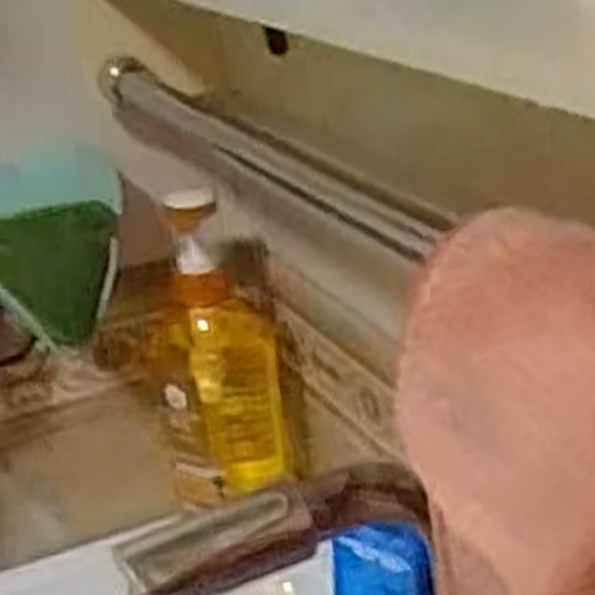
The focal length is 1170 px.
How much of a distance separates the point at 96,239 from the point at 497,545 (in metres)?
0.42

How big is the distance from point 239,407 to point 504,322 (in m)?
0.48

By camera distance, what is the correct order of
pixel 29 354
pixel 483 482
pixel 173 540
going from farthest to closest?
pixel 29 354 > pixel 173 540 > pixel 483 482

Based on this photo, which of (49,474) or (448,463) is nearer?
(448,463)

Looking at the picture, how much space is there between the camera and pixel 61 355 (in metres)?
0.79

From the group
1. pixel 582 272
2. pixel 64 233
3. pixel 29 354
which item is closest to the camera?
pixel 582 272

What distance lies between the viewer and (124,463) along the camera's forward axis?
0.83 metres

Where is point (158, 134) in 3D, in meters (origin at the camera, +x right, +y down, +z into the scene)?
(-0.090, -0.105, 0.769)

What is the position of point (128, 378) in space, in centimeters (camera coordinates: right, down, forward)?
(-11.6, 5.6, 81.6)

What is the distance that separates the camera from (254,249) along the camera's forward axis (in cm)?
80.3

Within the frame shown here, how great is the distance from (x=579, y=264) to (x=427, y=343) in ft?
0.19

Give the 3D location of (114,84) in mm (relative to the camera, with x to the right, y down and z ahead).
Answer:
(-109, -127, 708)

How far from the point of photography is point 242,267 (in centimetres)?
79.5

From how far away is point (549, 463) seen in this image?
11.69 inches

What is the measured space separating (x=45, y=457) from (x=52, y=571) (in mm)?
78

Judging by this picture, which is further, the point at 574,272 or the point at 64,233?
the point at 64,233

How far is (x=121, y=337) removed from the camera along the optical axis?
79.6 centimetres

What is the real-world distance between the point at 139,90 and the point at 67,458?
0.915 feet

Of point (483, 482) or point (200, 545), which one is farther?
point (200, 545)

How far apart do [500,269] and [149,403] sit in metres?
0.53

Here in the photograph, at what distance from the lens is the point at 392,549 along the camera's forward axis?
0.57 metres

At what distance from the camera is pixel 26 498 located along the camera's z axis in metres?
0.82

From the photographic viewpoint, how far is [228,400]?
0.77m
